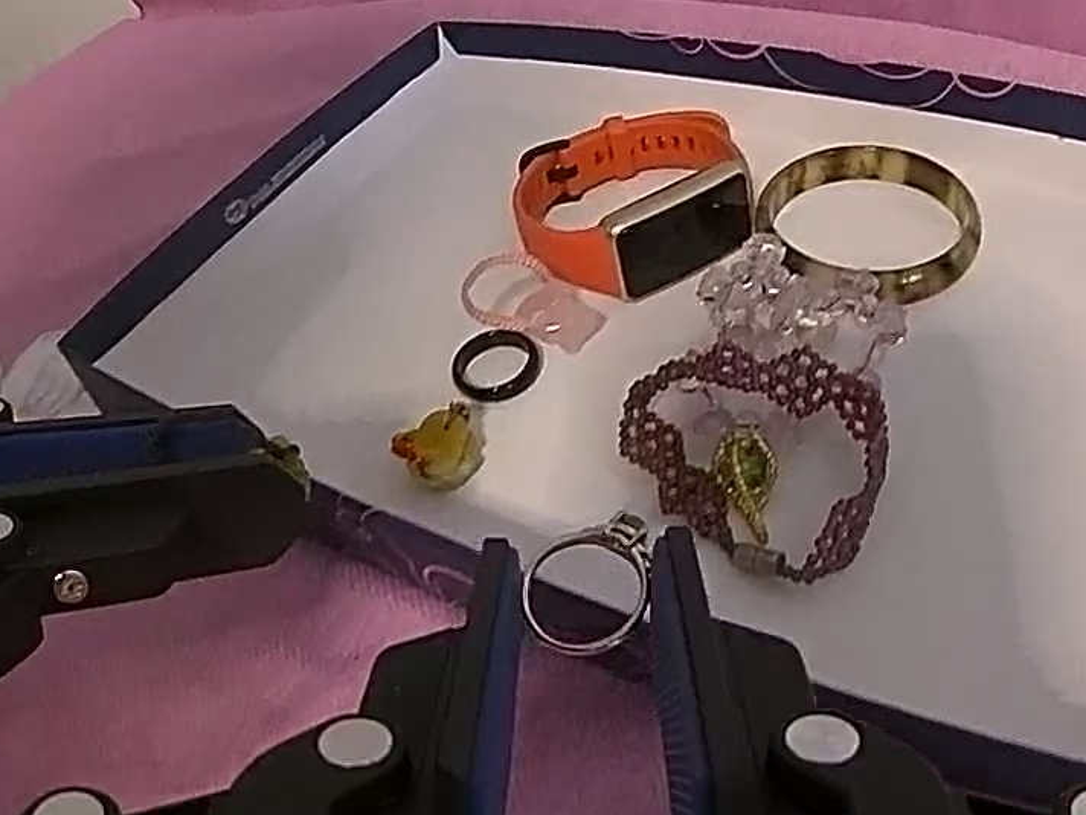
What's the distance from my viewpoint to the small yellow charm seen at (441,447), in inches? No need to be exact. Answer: Somewhere near 8 in.
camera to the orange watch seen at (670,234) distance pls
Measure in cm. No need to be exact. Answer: 23 cm or so.
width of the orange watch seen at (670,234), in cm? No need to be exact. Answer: The orange watch seen at (670,234): about 6 cm.
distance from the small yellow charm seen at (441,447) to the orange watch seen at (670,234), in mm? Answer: Approximately 79 mm.
